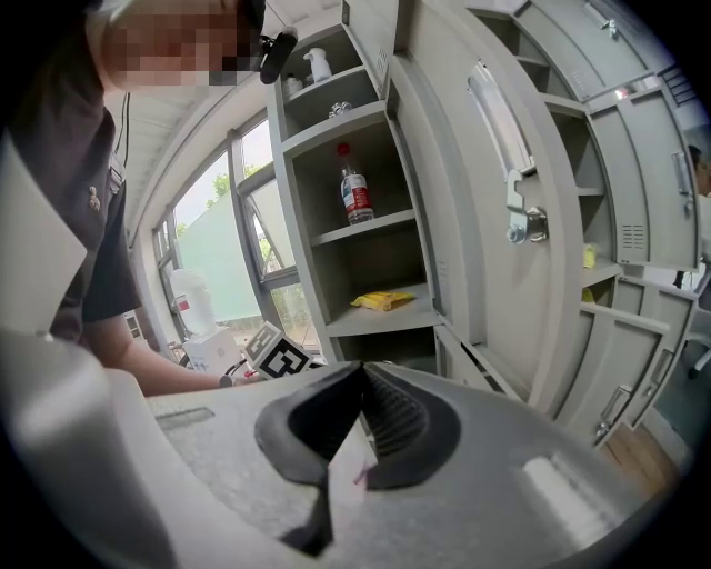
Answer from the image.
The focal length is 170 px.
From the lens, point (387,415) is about 0.077 m away.
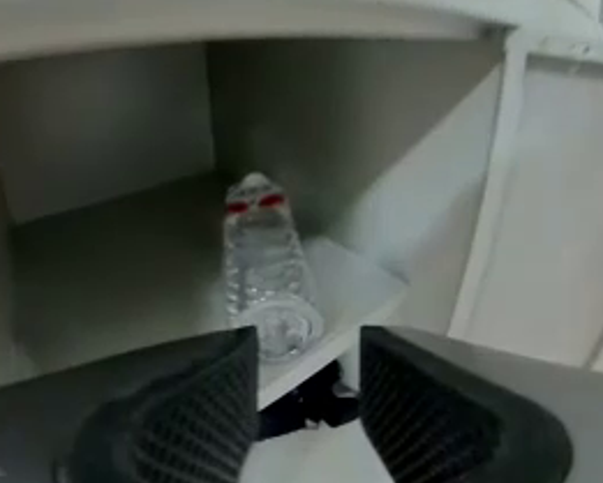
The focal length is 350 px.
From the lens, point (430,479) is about 0.081 m away.
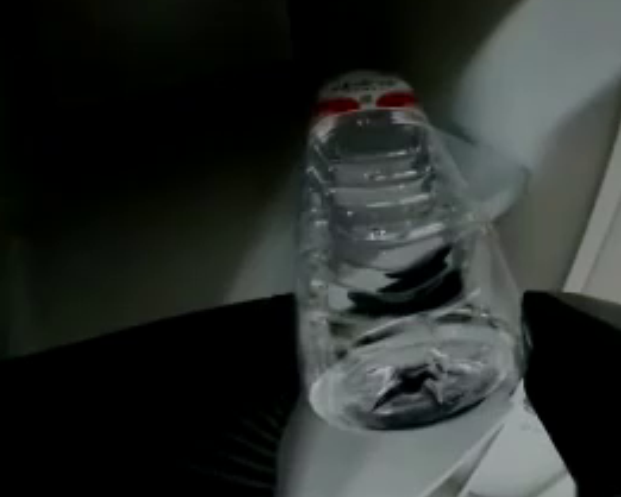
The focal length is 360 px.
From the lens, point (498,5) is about 0.155 m away.
